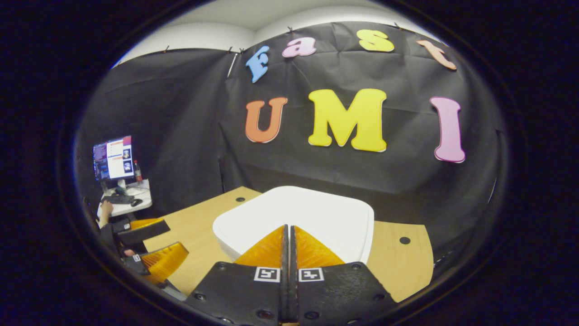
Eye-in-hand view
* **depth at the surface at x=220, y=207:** 67.1 cm
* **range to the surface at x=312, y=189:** 71.5 cm
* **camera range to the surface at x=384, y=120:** 46.3 cm
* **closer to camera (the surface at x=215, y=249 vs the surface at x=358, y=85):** the surface at x=215, y=249
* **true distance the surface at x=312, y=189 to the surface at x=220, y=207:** 49.4 cm
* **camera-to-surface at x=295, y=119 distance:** 69.4 cm
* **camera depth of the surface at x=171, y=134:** 74.0 cm
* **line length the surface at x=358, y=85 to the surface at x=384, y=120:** 21.0 cm
